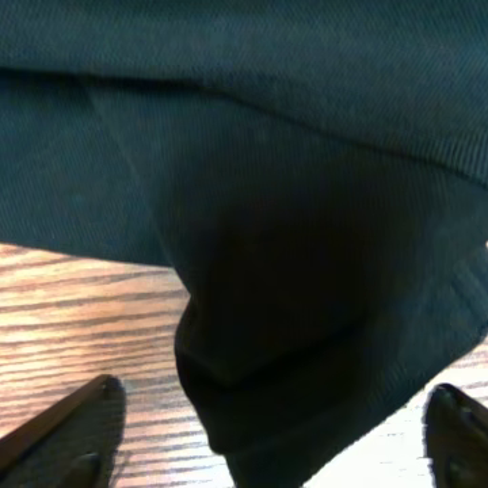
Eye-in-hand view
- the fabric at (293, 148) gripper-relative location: 0.005m to the right, 0.044m up, 0.044m forward
